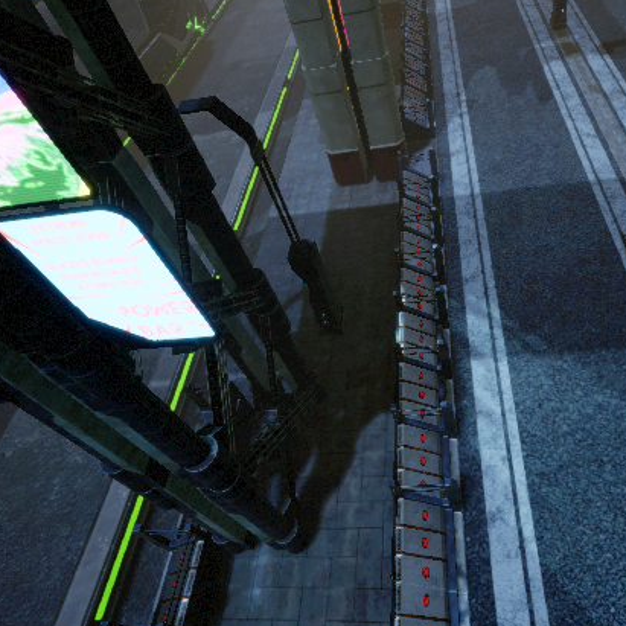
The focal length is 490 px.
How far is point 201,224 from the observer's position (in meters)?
6.44

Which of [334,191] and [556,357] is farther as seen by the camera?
[334,191]

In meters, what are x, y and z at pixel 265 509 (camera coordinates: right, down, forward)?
(-0.59, 2.67, 7.32)

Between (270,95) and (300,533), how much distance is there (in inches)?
677

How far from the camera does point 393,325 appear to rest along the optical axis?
10705 mm

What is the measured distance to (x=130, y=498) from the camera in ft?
34.7

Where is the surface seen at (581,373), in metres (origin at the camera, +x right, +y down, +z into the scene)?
(5.07, 1.13, 8.76)

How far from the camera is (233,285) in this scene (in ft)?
24.2

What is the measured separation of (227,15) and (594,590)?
33.5 metres

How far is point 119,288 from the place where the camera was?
3.49 meters

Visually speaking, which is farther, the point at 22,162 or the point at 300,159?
the point at 300,159

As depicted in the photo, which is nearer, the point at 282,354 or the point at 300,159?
the point at 282,354

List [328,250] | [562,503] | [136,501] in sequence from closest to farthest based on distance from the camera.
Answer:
1. [562,503]
2. [136,501]
3. [328,250]

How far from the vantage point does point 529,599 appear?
7.18 m

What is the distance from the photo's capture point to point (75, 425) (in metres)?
5.21

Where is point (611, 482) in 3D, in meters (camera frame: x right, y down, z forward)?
(4.83, 2.70, 7.63)

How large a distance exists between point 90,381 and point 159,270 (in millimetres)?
1541

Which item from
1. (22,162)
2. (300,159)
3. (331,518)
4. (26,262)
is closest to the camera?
(22,162)

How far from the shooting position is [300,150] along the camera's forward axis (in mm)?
16026

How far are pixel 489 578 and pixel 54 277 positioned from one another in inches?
285

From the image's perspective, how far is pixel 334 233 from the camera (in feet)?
42.8

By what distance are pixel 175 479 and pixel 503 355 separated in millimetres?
6245

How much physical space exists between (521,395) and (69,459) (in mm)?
10191
